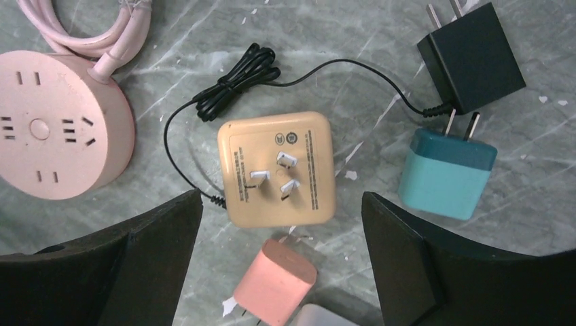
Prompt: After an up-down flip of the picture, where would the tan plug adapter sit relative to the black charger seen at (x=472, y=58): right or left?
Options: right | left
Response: left

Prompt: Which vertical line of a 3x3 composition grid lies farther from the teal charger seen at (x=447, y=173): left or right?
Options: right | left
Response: left

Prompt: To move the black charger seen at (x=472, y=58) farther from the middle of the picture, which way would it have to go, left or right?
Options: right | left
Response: right

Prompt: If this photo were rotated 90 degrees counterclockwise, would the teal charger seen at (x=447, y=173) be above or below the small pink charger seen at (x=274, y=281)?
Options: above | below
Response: above

